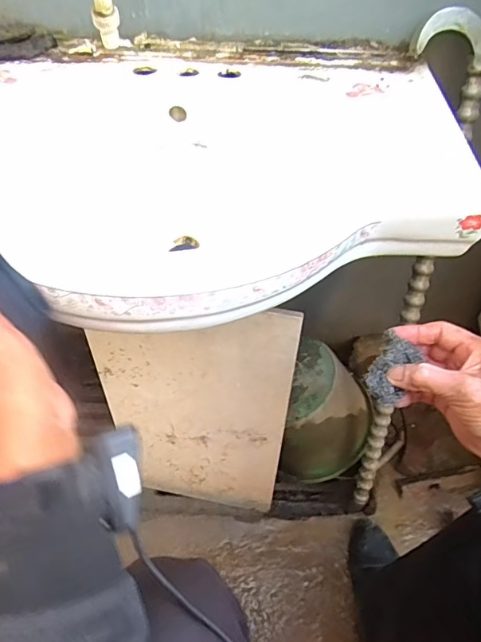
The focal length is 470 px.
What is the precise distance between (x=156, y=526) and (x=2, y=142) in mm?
706

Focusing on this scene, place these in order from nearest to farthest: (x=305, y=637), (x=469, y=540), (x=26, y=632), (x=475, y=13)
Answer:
(x=26, y=632) < (x=469, y=540) < (x=475, y=13) < (x=305, y=637)

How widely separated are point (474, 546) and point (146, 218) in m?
0.534

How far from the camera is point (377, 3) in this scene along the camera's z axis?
1.914 ft

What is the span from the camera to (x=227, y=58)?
618 millimetres

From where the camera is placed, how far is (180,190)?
620 mm

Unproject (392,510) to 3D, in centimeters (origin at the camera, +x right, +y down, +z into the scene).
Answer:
(31.0, 38.8, 96.0)

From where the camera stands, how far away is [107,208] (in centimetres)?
60.9

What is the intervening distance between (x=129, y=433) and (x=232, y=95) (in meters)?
0.444

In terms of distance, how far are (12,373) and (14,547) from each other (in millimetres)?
106

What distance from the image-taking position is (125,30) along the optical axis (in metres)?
0.621

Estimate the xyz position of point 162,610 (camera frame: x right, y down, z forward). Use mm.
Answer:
(-61, 226, 366)

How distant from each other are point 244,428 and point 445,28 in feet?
2.036

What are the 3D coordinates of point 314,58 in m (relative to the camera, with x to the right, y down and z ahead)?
(0.097, -0.347, 0.620)

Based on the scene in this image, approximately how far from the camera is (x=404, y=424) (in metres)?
1.032

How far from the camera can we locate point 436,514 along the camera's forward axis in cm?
94.2

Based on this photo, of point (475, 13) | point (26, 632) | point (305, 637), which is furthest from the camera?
point (305, 637)

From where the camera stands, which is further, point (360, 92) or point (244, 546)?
point (244, 546)

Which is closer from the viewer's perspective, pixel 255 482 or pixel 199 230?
pixel 199 230

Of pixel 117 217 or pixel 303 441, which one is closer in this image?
pixel 117 217

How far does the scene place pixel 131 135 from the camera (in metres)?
0.588

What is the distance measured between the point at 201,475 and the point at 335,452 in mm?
281

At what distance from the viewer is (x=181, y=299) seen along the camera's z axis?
35.1 cm
